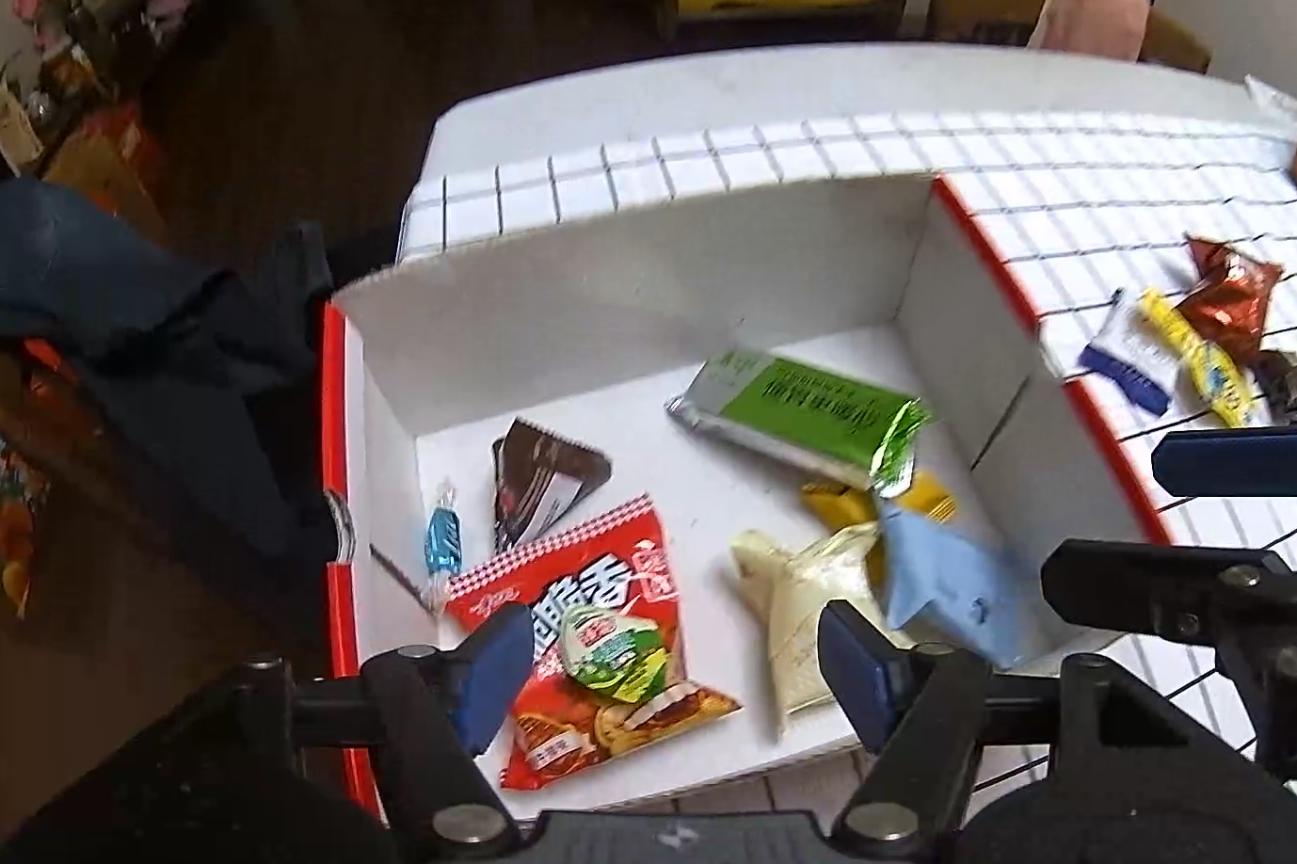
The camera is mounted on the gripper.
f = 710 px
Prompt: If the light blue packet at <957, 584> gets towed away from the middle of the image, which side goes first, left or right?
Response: Right

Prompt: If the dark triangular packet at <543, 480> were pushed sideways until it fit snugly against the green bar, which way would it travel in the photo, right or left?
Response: Right

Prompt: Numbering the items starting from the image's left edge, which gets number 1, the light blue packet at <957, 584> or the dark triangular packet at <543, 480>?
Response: The dark triangular packet

